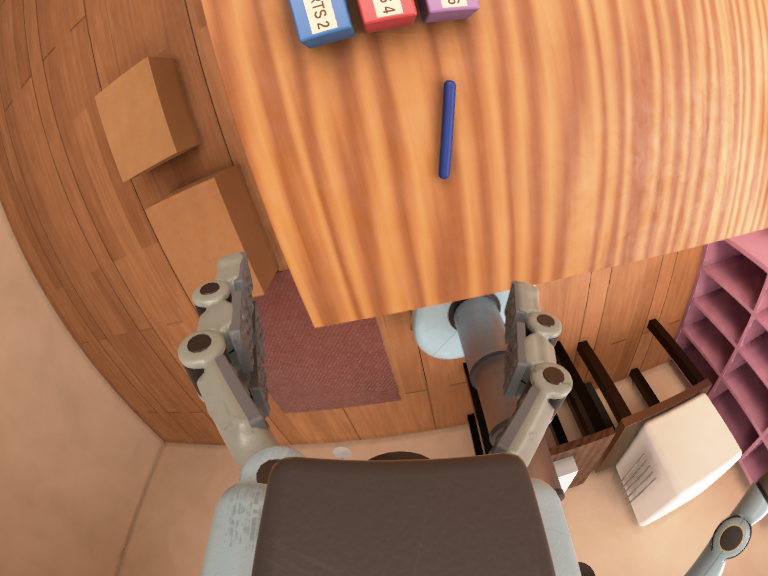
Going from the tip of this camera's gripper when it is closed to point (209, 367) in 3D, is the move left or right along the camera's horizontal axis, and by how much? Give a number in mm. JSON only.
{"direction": "left", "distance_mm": 46}

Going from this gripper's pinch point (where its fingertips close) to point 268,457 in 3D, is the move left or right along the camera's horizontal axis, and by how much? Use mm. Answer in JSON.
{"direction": "left", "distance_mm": 22}

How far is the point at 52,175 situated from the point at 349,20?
188.5cm

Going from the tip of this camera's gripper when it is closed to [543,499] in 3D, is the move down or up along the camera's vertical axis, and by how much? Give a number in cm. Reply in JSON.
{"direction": "down", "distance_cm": 3.5}

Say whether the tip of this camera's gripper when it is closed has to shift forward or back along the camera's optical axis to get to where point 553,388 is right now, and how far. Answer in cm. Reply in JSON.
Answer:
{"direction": "back", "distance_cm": 5.9}

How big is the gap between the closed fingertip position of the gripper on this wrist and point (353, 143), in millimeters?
271

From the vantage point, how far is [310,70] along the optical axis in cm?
30.3

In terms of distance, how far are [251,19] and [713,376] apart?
2.88 meters

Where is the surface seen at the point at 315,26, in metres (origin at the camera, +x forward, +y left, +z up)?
(0.238, 0.067, 0.254)

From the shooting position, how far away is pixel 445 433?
1942 mm

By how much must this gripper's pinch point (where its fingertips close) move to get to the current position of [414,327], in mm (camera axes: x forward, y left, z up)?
(1038, -113, -142)

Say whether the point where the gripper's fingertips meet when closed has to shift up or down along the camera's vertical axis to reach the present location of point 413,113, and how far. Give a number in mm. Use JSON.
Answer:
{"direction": "up", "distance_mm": 203}

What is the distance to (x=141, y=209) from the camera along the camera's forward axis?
44.90 inches

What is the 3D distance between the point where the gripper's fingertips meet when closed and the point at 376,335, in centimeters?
138.3

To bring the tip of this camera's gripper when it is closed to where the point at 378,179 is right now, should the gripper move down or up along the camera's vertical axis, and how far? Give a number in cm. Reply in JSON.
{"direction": "up", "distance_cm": 13.5}

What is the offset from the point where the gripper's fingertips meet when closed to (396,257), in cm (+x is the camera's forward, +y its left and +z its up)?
(29.0, -1.7, 4.4)

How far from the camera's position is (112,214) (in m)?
1.14

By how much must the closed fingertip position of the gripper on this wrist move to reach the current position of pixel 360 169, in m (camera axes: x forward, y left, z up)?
(0.224, 0.028, 0.145)

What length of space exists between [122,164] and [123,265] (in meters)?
0.66

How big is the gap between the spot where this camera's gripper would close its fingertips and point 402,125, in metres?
0.27
